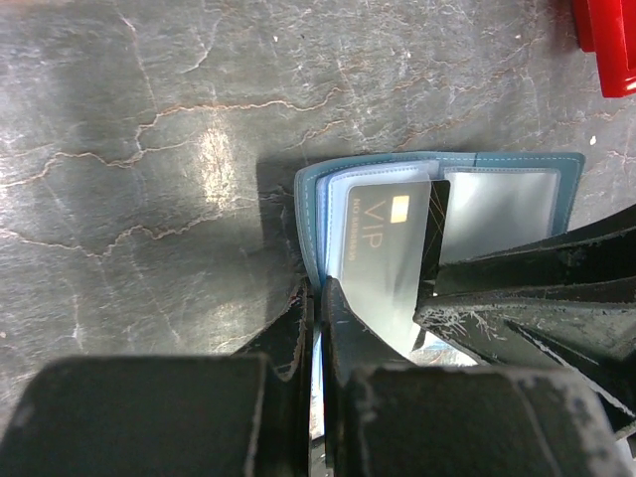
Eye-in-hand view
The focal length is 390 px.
Q: Given 3 in, is the teal card holder at pixel 498,210 nearer the camera than that? True or false?
A: false
Q: Not the pixel distance, the real one: how far is the surface at 313,22 from the teal card holder at pixel 498,210? Reply in plain English.
A: Straight-line distance, the surface at 313,22 to the teal card holder at pixel 498,210: 4.7 in.
Q: From the viewpoint of this shot, is the surface at 135,253 under 2.2 in away? True or false?
A: false
Q: What's the range from the camera to the surface at 152,213? Answer in a sentence.
A: From the viewpoint of this photo, the surface at 152,213 is 4.8 in away.
Q: How far is the surface at 135,253 from the surface at 34,143? Answer in a sentence.
A: The segment joining the surface at 135,253 and the surface at 34,143 has a length of 1.6 in.
